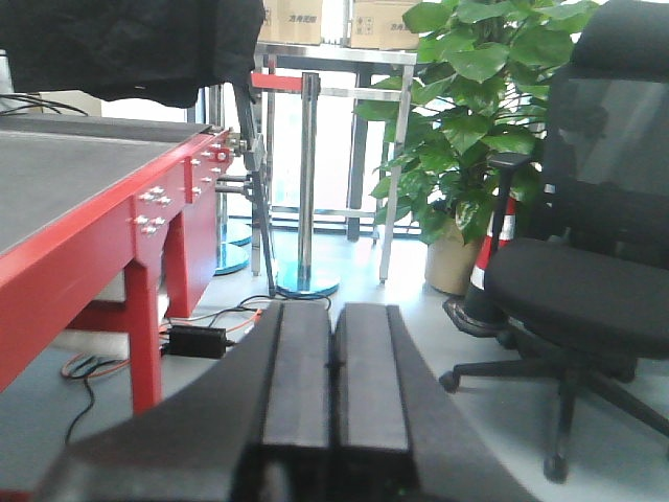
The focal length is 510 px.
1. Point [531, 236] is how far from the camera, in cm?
About 158.4 cm.
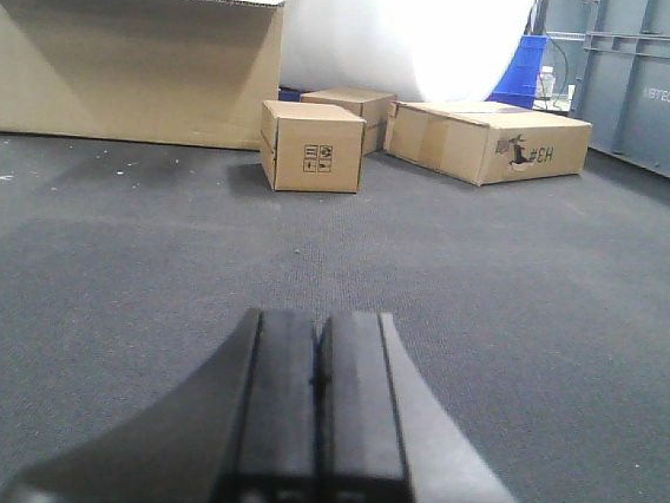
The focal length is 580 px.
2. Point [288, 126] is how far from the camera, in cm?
About 70.9 cm.
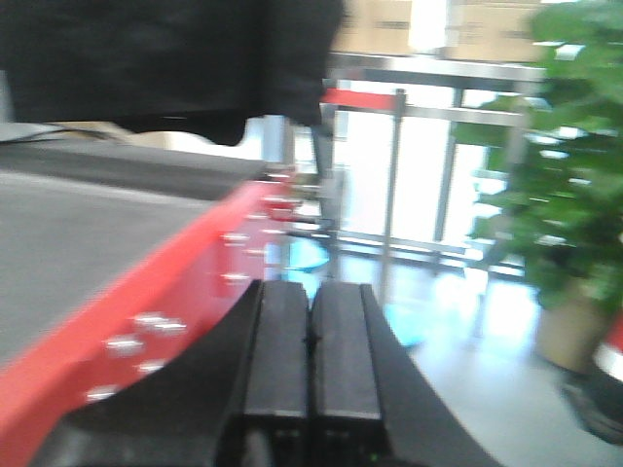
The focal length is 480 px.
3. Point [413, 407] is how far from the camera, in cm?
About 7.4 cm.
